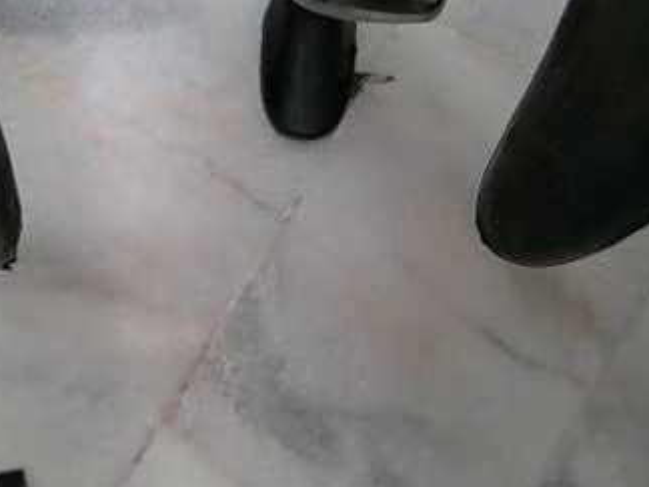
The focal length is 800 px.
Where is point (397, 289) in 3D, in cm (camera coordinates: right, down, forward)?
(5.5, 3.6, 62.9)

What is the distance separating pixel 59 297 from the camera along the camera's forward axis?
60.9 centimetres

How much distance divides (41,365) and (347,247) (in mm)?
257

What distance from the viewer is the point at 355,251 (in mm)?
627

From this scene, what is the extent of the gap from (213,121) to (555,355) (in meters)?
0.322

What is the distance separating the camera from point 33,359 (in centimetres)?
60.6

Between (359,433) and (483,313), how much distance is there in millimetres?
134

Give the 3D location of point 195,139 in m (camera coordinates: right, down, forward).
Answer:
(-0.101, -0.081, 0.620)

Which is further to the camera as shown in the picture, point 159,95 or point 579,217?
point 159,95

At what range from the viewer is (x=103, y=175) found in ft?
2.013

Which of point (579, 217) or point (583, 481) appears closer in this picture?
point (579, 217)

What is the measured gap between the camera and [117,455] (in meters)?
0.608

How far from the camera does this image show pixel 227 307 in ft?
2.029

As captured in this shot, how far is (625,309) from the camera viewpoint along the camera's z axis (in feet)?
2.109

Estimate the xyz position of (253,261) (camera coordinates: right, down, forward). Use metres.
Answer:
(-0.056, 0.014, 0.621)

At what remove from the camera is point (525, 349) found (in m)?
0.636

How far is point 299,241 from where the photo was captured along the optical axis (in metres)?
0.624

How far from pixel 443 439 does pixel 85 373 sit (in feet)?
0.934

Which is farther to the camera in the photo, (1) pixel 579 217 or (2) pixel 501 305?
(2) pixel 501 305

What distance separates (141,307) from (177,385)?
0.067m

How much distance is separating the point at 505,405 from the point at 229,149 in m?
0.293
